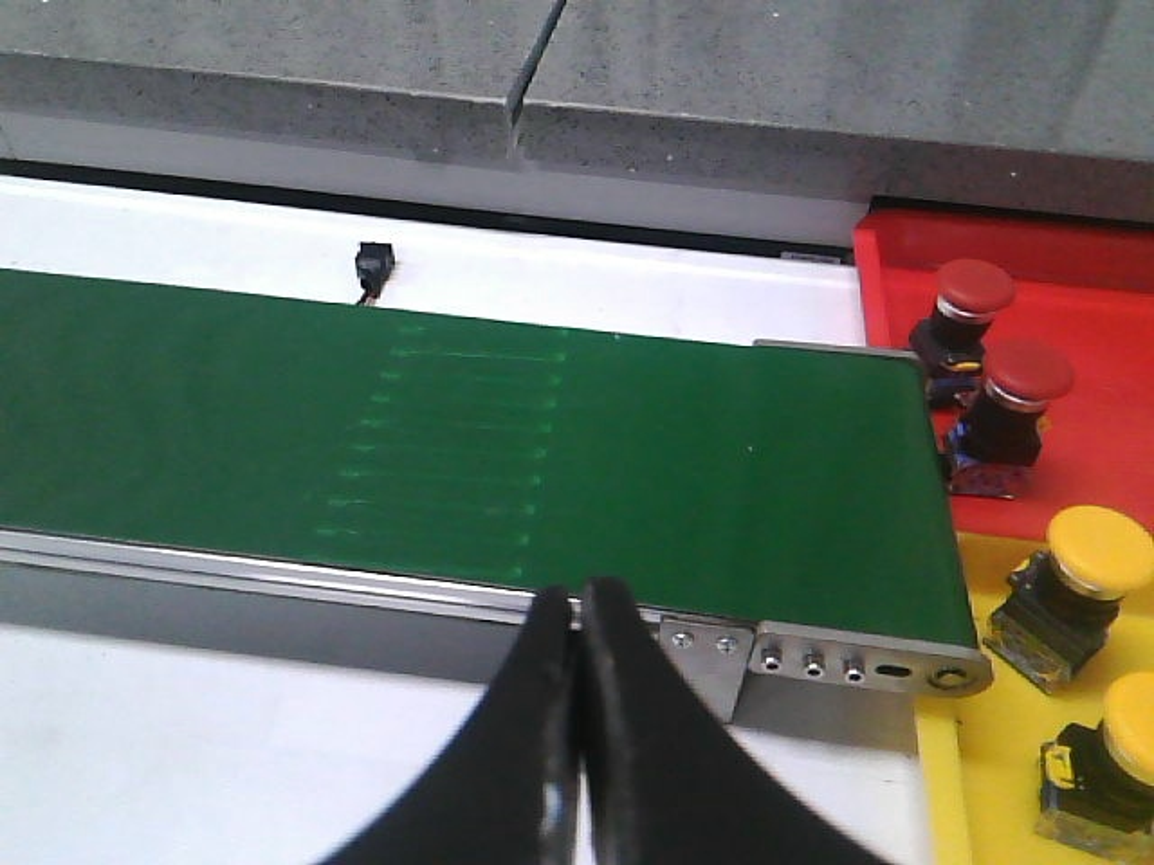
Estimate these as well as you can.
For the yellow-capped button at pixel [1104, 550] versus the yellow tray at pixel [979, 739] in the camera frame, the vertical direction is up.
Vertical direction of the yellow-capped button at pixel [1104, 550] from the red button at pixel [976, 287] in the frame: down
the location of the red tray at pixel [1084, 278] relative to the yellow tray at pixel [979, 739], in camera left/right, up/down, forward/back: 15 cm right, 21 cm up and 20 cm forward
the depth move for the yellow-capped button at pixel [1104, 550] to reach the red tray at pixel [1084, 278], relative to the camera, is farther
